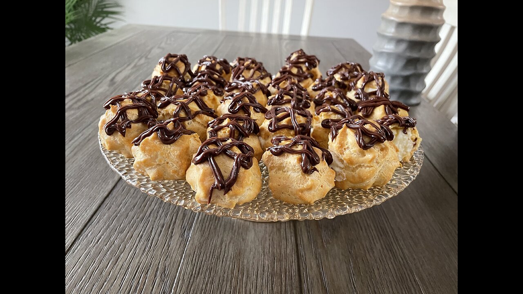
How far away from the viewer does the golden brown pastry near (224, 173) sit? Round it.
The camera is 0.33 meters from the golden brown pastry near (224, 173).

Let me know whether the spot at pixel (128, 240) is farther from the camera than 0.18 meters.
yep

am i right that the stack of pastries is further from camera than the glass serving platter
yep

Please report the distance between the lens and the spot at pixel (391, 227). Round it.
I'd estimate 0.39 meters.

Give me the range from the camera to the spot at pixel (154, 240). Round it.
The depth is 0.36 meters.

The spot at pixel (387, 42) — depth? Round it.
Approximately 0.62 meters.

